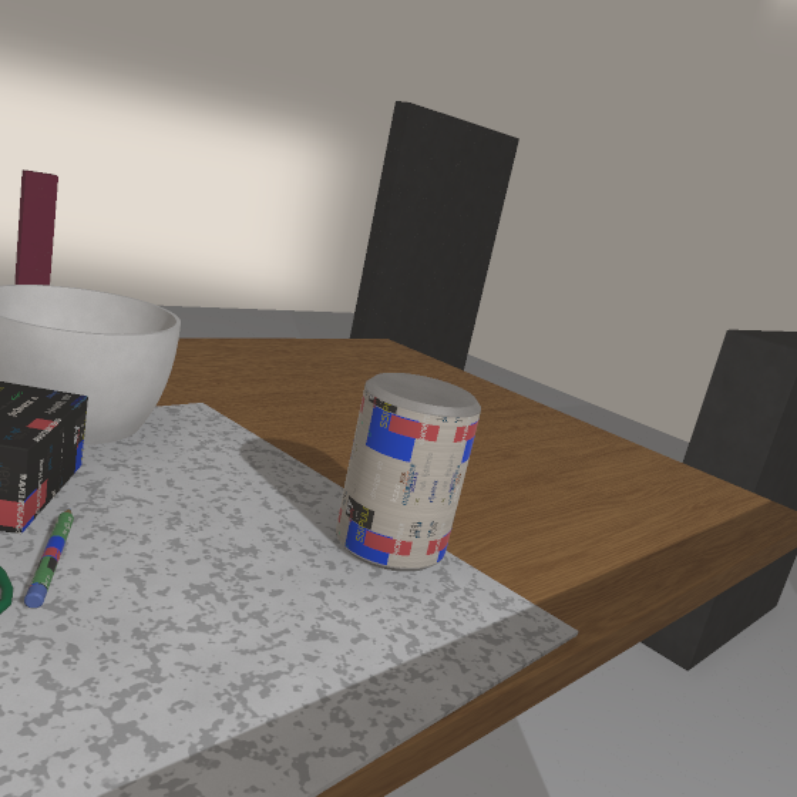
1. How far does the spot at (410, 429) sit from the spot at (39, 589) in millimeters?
around 209 millimetres
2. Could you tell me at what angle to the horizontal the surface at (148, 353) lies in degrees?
around 87°
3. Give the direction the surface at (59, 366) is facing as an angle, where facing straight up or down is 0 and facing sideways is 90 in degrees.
around 85°
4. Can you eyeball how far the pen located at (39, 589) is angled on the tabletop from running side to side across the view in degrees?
around 76°
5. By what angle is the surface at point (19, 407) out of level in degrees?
around 0°
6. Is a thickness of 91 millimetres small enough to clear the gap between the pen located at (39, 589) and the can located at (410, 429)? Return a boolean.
true
